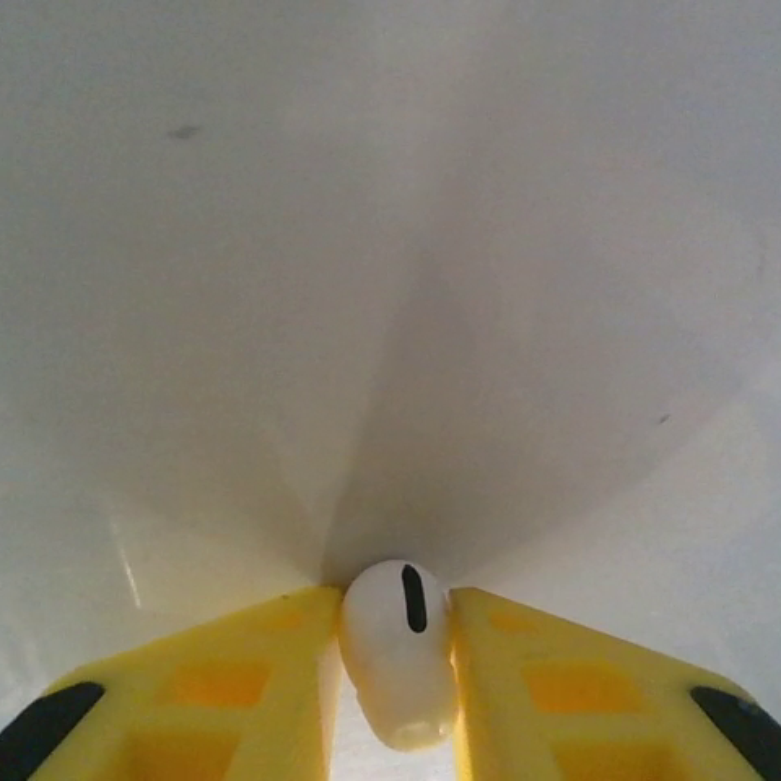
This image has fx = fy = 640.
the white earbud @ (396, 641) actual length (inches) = 1
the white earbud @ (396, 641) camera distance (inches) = 3
